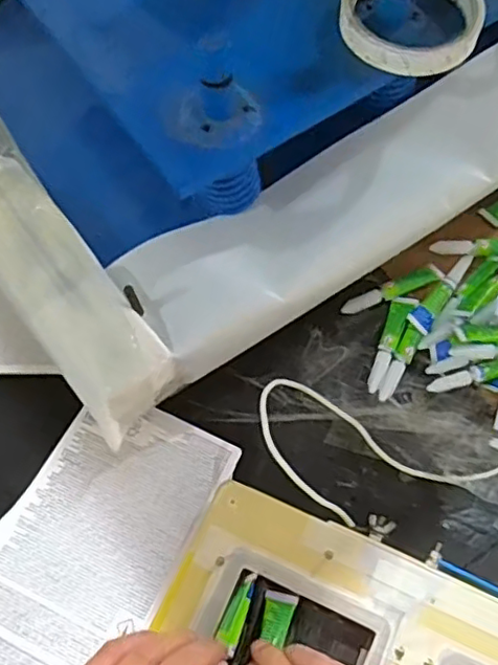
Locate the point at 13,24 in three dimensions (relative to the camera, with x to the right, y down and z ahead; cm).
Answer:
(-18.4, -24.0, 51.9)

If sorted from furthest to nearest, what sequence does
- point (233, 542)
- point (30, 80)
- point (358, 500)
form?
point (30, 80) > point (358, 500) > point (233, 542)

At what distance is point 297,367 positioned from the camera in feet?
1.608

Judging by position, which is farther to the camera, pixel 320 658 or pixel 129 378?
pixel 129 378

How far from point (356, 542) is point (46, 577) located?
0.637 ft

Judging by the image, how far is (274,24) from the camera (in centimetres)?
43.0

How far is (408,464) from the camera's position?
45.3 centimetres

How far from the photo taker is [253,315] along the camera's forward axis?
423 millimetres

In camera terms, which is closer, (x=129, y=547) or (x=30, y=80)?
(x=129, y=547)

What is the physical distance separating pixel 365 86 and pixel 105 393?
0.255 metres

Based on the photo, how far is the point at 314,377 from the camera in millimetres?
485

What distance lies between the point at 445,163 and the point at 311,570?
11.35 inches

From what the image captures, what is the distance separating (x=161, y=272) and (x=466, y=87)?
24.8 centimetres

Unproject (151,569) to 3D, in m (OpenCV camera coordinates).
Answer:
(-0.062, 0.150, 0.411)

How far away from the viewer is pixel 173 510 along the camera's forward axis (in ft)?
1.407

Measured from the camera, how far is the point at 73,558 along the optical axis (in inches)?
16.24

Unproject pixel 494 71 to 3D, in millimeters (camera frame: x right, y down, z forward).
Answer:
(171, -181, 447)

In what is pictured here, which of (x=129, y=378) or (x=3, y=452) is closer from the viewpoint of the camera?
(x=129, y=378)

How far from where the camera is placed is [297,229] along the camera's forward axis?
0.436 metres

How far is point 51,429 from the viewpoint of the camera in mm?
455

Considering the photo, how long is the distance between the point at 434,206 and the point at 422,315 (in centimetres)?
8.2

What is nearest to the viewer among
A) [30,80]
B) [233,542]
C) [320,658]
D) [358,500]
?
[320,658]

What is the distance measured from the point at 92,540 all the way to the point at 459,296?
31.5 centimetres
